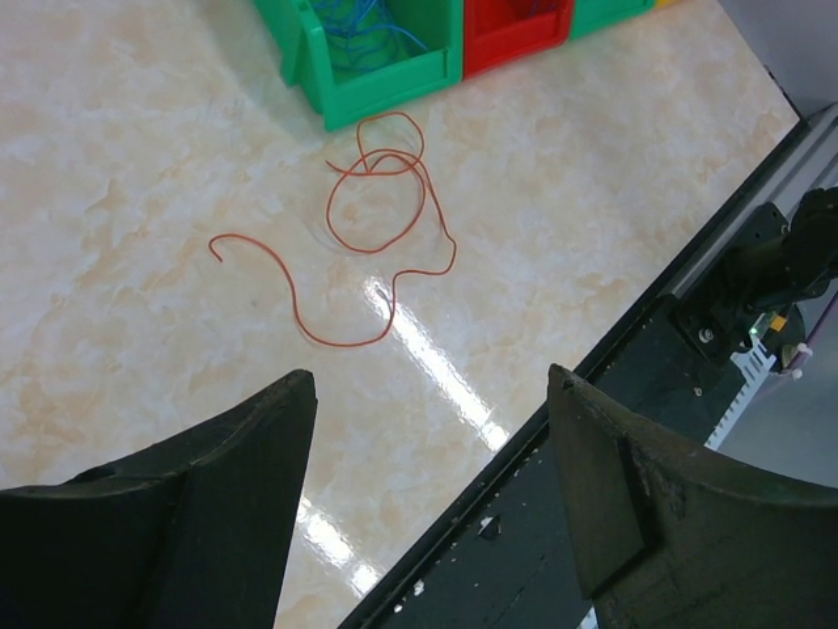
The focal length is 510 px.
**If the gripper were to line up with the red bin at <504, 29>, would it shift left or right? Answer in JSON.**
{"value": "right"}

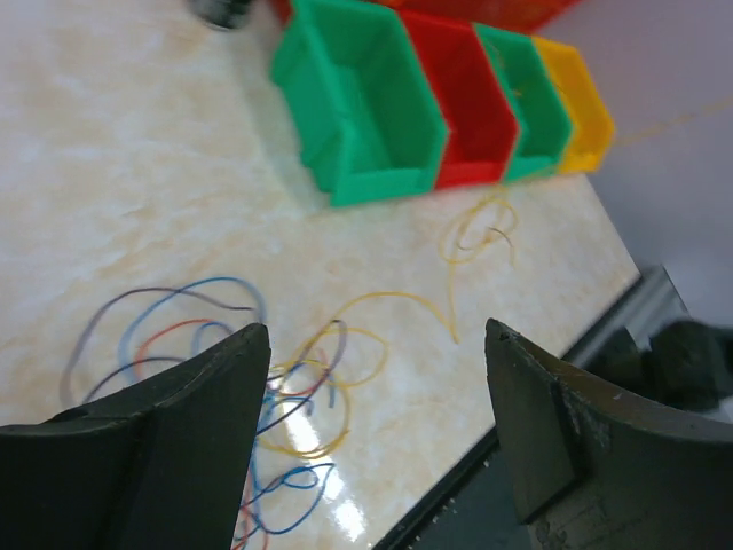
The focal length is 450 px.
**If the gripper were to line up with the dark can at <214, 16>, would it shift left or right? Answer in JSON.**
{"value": "left"}

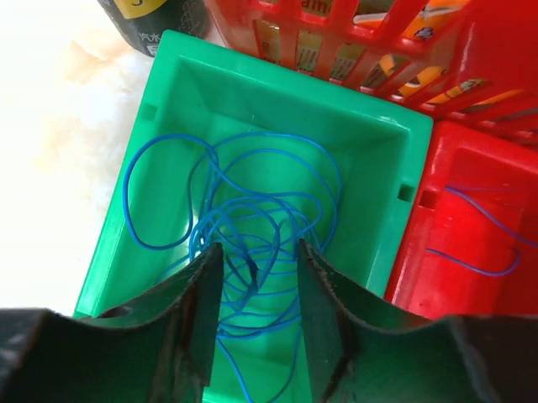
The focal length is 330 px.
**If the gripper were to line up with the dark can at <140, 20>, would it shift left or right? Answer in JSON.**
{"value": "left"}

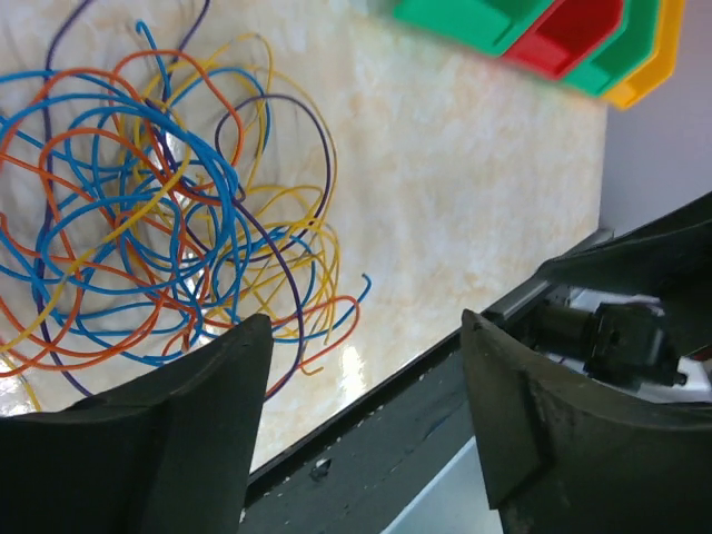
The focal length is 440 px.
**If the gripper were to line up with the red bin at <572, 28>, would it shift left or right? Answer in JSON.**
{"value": "right"}

